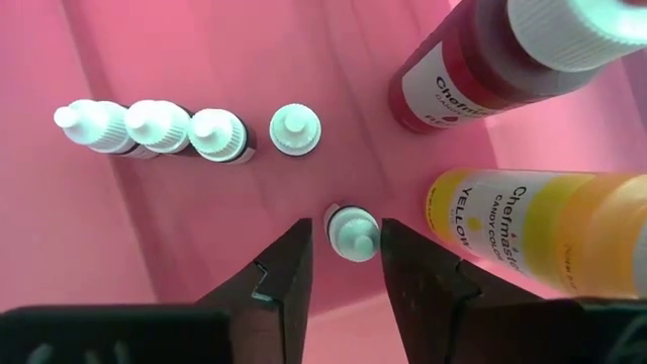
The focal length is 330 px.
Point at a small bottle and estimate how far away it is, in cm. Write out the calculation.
Pixel: (353, 232)
Opposite edges: (354, 206), (354, 261)
Apparent size = 261 - 206 = 55 px
True size ≈ 1.8 cm
Distance = focal length × true size / apparent size = 330 × 1.8 / 55 = 10.8 cm
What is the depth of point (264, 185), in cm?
14.7
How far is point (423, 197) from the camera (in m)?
0.15
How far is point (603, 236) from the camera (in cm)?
6.5
